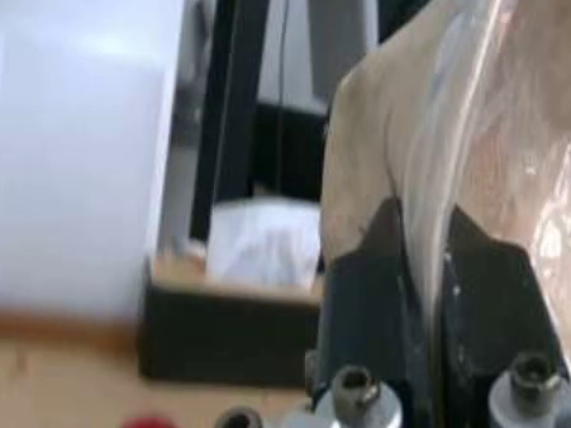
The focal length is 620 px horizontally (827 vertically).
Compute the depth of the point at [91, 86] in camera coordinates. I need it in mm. I'd say 651 mm.
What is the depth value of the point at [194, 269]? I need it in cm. Depth: 68.8 cm.
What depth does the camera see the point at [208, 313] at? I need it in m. 0.631 m from the camera.
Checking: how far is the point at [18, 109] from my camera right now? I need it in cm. Its depth is about 65.0 cm.
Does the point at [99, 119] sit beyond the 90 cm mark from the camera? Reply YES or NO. NO
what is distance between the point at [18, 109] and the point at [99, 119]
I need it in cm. About 7.7 cm, straight-line.
